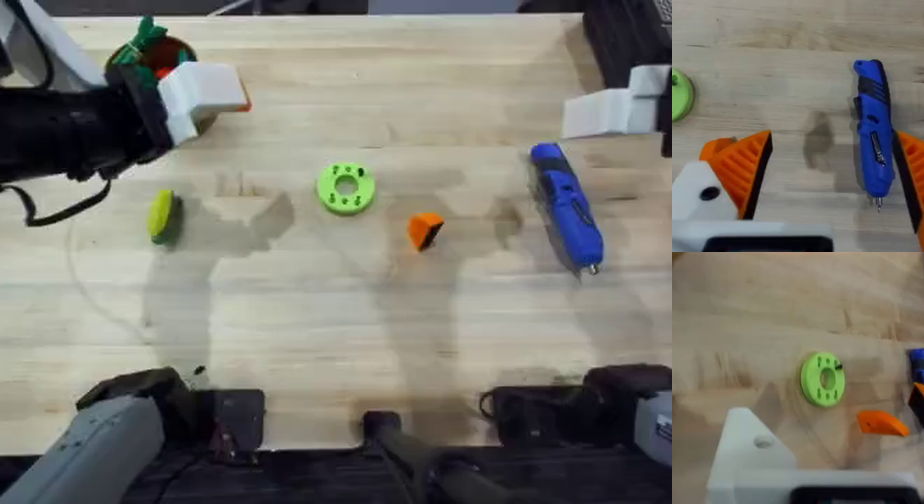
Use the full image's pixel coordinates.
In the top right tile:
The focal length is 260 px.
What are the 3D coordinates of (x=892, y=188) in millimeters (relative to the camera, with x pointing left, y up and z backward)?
(-153, -102, -400)

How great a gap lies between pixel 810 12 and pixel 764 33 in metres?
0.084

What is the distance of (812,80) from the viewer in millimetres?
418

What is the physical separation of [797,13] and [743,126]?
0.673ft

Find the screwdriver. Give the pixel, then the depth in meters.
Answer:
[874,143], 0.362 meters

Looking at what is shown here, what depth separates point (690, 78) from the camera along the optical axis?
17.45 inches

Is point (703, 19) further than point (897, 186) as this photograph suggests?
Yes

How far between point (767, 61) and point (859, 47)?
152 mm

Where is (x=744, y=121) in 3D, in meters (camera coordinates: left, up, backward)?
(0.086, 0.008, -0.432)

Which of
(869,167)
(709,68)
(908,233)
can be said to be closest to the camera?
(869,167)

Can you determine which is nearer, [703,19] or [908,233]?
[908,233]

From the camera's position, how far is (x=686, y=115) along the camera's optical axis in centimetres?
44.4

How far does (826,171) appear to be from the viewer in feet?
1.358

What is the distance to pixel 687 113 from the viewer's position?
443 millimetres

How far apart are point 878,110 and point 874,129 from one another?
30 mm

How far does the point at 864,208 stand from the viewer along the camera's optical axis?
0.406 m

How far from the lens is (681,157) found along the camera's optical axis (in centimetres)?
44.4

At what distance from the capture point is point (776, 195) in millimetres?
424
